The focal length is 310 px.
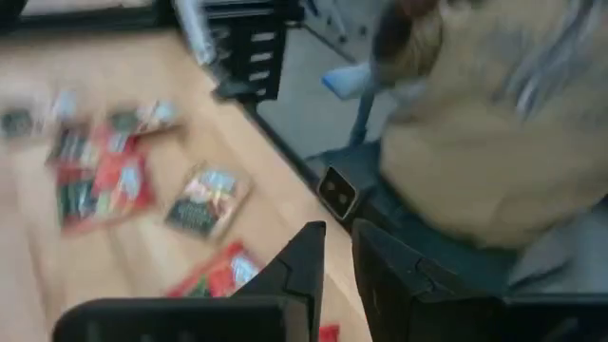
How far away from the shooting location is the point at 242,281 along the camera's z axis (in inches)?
9.35

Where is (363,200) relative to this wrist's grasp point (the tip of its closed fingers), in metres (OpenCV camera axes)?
(0.042, 0.005, 0.170)

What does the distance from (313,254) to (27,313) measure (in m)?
0.236

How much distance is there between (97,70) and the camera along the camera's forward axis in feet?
1.285

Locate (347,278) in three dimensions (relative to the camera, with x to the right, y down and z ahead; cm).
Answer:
(3.5, 9.0, 26.4)

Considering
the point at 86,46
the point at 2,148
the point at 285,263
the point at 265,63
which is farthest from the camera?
the point at 265,63

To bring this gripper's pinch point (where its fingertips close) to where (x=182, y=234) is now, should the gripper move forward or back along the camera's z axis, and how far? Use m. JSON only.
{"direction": "forward", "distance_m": 0.153}

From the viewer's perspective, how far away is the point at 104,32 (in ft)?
1.474

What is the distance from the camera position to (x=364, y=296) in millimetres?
89

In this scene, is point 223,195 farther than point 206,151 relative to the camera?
No

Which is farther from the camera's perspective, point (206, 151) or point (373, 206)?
point (206, 151)

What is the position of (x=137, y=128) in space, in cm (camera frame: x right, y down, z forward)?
(-18.0, -4.8, 32.6)

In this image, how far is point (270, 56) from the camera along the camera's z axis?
0.649m

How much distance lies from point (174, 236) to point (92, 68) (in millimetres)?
283

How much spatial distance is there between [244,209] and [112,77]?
26.4cm

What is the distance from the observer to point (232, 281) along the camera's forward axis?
0.236 metres

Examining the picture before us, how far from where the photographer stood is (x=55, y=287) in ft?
0.707

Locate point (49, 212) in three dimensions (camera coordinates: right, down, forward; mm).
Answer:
(-212, 32, 252)

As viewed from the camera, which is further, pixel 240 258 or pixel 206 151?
pixel 206 151

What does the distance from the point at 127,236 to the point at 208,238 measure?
6.4 centimetres

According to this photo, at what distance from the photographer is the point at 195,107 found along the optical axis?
383 mm

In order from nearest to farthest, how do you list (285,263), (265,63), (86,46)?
(285,263) → (86,46) → (265,63)

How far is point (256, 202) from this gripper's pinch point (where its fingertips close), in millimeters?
200

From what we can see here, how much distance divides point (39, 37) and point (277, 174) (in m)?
0.380

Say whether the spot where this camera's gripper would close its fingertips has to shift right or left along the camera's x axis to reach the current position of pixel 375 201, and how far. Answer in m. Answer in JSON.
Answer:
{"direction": "right", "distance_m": 0.053}

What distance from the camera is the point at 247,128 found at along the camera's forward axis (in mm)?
374

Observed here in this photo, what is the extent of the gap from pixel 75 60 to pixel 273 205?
337mm
